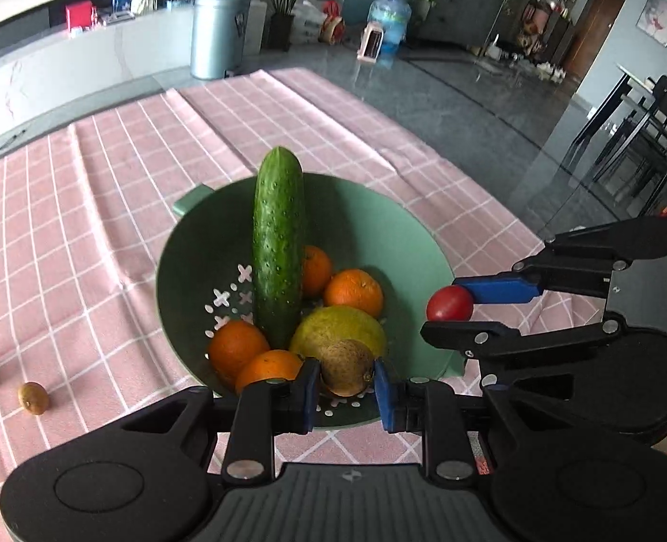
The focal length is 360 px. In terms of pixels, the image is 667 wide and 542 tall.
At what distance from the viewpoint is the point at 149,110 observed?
426mm

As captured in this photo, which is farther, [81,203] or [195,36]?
[195,36]

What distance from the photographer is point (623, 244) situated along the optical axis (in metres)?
0.134

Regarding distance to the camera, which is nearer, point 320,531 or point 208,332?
point 320,531

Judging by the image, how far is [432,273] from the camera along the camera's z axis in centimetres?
25.1

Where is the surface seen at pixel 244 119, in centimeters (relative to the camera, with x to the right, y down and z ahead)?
(-12.2, -20.5, 44.4)

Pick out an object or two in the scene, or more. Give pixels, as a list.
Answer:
- brown longan (347,367)

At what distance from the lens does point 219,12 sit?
3.616 feet

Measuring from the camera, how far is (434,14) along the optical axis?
2.066 m

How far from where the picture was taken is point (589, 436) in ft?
0.187

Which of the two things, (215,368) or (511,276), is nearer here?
(511,276)

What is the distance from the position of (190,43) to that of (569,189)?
6.523 feet

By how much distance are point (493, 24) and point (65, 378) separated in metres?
3.803

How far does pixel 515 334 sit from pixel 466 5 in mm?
3147

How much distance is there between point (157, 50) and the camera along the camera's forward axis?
1232mm

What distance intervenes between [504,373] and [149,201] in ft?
1.121

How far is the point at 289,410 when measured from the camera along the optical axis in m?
0.098

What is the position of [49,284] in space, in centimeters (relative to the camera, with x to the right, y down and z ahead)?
(-25.3, 0.9, 24.2)
